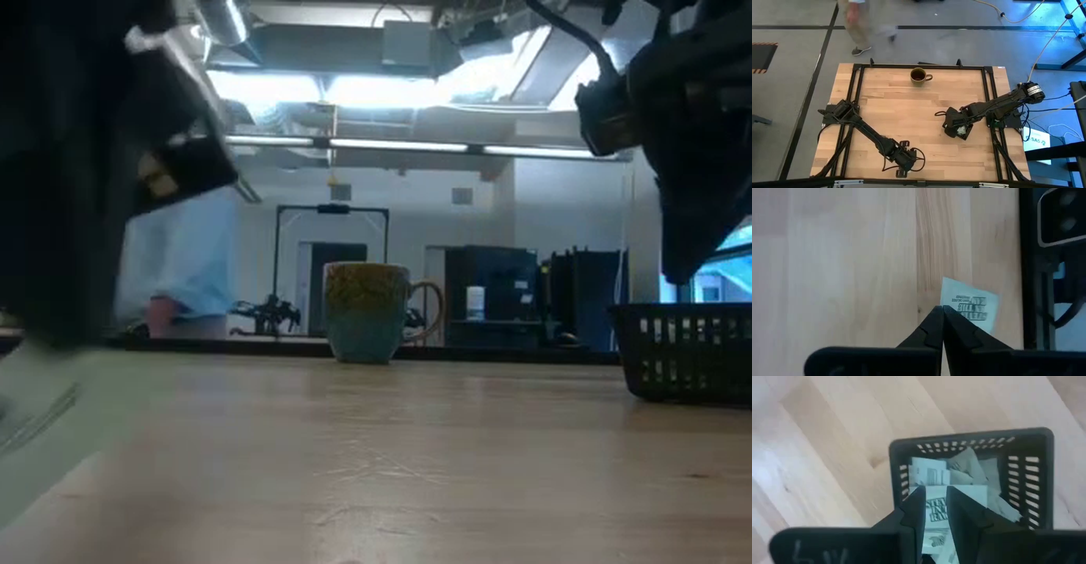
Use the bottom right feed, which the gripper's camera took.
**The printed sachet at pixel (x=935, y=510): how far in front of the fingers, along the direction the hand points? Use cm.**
2.1 cm

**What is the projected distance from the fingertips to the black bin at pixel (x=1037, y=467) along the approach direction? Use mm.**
20 mm

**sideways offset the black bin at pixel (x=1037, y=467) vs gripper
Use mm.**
right by 76 mm

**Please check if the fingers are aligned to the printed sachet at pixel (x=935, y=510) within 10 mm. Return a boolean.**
false

